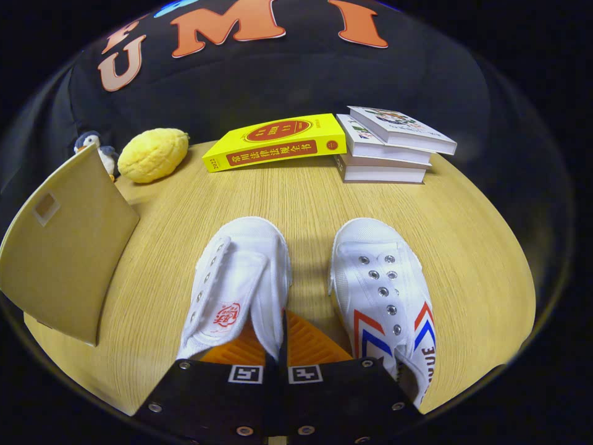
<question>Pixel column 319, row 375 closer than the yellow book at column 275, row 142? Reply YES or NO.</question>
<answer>YES</answer>
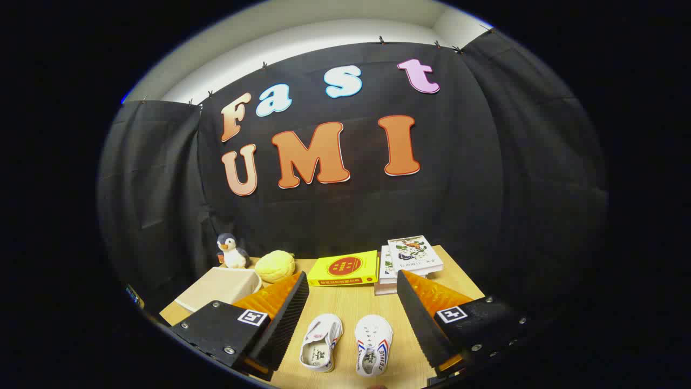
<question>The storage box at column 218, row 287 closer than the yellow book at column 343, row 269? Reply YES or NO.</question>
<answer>YES</answer>
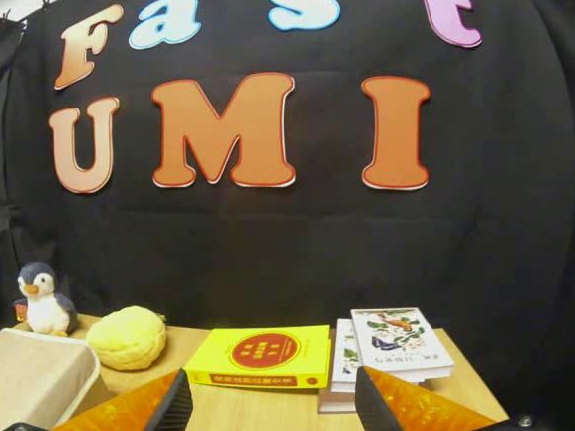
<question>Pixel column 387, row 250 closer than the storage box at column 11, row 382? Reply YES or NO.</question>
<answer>NO</answer>
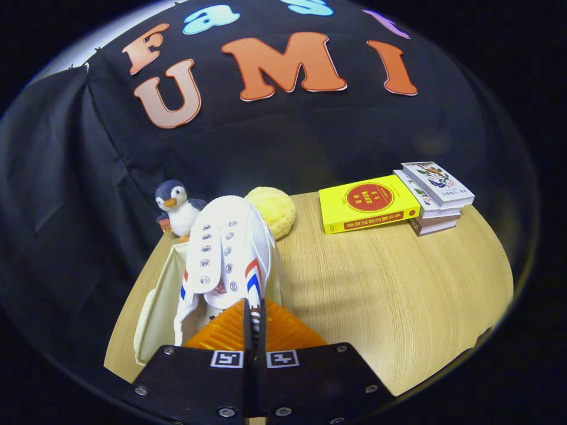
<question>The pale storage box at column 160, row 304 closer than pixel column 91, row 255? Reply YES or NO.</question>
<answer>YES</answer>
